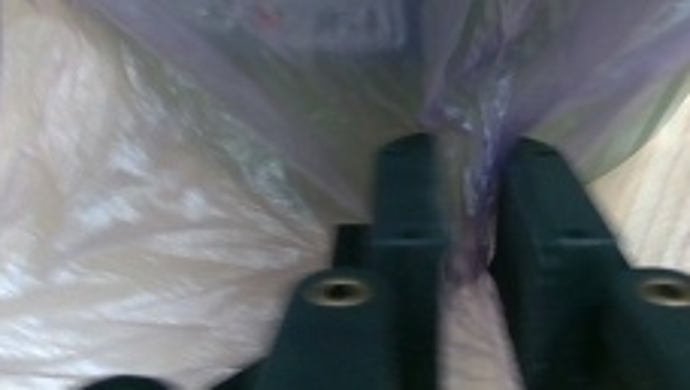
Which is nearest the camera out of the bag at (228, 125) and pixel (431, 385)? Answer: pixel (431, 385)
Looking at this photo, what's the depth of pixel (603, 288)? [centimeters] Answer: 7.6 cm
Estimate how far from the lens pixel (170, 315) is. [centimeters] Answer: 14.3 cm
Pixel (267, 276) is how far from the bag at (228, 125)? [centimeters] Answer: 4.2 cm
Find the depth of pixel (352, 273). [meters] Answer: 0.077 m
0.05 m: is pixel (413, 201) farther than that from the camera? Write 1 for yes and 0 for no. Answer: 1
